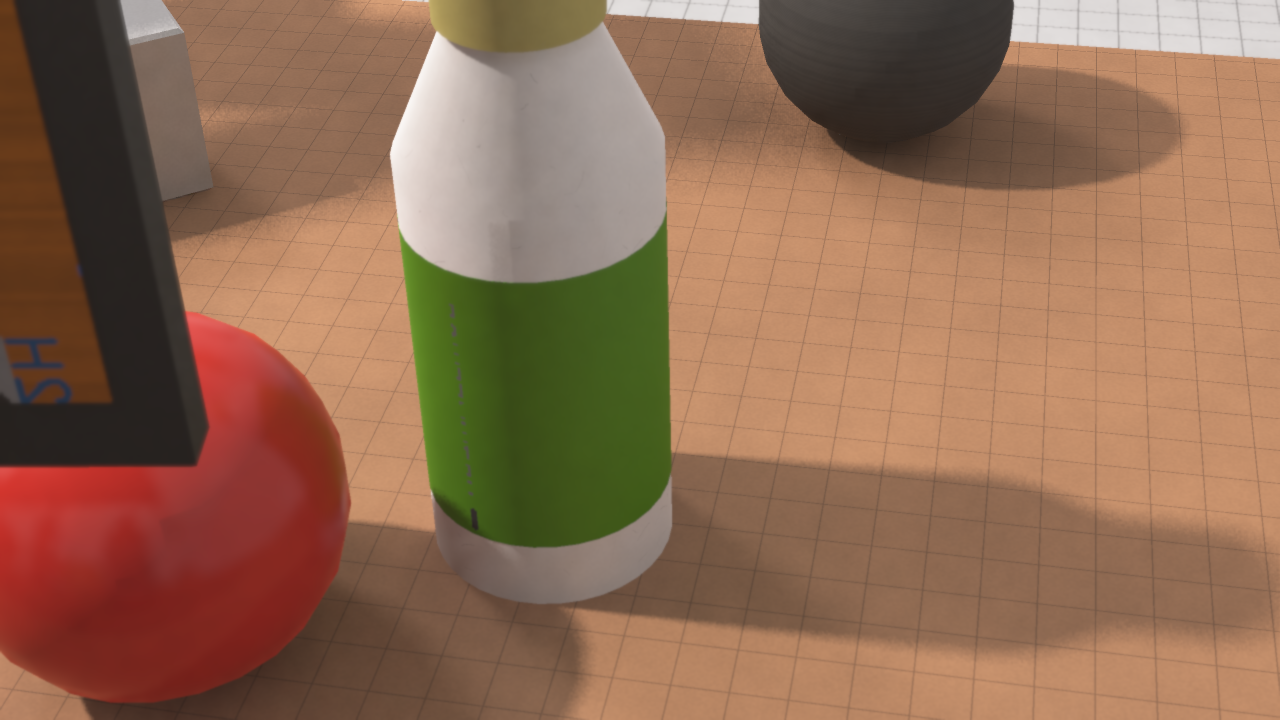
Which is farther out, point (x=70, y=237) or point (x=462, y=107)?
Point (x=462, y=107).

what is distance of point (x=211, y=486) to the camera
12.3 in.

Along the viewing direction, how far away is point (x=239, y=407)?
12.6 in.

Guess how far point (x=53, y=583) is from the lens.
12.1 in.

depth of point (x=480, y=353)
13.1 in.

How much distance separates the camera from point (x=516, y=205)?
12.3 in.

